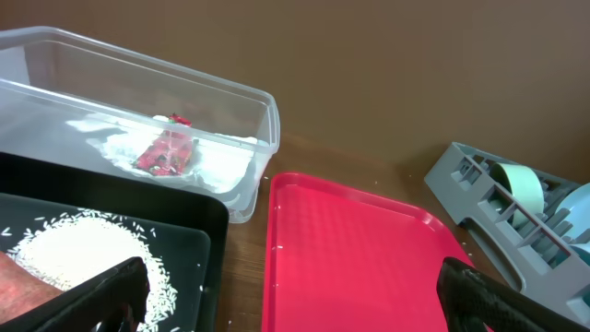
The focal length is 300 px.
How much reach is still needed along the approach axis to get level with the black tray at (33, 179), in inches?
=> Approximately 6.8 inches.
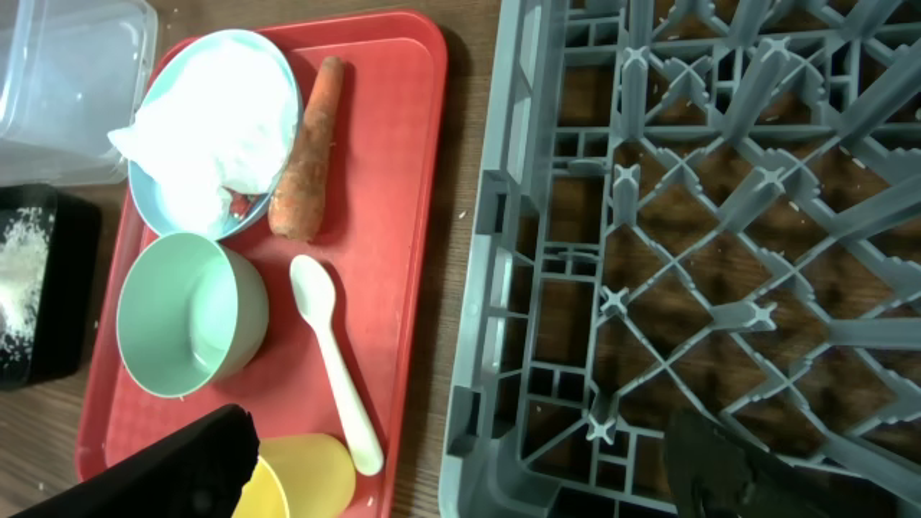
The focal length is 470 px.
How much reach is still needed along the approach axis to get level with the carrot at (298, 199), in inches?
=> Approximately 9.5 inches.
